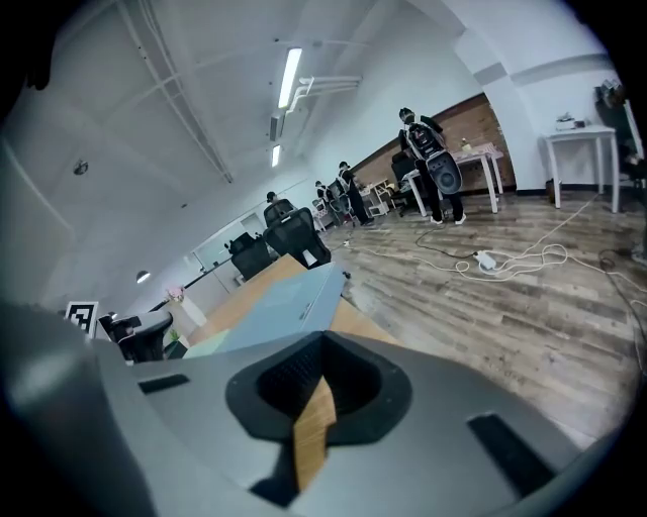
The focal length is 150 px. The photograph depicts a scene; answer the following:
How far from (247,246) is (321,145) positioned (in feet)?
13.250

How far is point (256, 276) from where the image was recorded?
1.089 metres

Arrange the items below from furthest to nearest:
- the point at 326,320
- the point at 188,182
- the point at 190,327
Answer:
the point at 188,182, the point at 190,327, the point at 326,320

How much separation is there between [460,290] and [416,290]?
346 millimetres

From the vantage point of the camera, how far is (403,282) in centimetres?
129.1

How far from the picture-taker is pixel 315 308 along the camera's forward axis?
0.817ft

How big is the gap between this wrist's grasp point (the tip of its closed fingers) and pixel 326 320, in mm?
161

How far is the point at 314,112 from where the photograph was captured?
297.1 cm

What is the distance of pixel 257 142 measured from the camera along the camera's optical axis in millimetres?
3498

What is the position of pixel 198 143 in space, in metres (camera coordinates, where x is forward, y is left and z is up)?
(2.102, 2.468, 2.192)

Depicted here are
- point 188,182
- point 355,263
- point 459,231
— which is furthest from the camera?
point 188,182

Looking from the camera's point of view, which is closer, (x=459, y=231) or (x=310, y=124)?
(x=459, y=231)

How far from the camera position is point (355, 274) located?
6.188 feet

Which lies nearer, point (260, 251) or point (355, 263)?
point (260, 251)

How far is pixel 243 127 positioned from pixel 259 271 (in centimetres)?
335.9

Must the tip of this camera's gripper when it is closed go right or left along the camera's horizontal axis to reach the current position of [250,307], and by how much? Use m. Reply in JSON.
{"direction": "left", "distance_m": 0.293}

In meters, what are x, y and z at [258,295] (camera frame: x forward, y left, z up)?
(0.654, 0.297, -0.188)

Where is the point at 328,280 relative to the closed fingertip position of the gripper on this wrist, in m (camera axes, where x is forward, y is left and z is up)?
(0.205, -0.017, -0.001)

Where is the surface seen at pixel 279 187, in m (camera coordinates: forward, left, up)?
(5.259, 1.620, 2.484)

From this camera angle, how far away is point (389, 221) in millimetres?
2865

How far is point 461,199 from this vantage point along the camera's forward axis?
1.417m

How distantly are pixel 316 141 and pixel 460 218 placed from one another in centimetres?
440.2

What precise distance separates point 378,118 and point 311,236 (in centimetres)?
280.9

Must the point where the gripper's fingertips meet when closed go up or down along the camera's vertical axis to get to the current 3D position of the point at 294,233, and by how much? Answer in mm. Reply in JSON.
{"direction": "up", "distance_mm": 246}

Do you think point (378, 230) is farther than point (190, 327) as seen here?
Yes

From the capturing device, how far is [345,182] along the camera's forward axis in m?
3.176

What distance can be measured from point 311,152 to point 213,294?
16.918ft
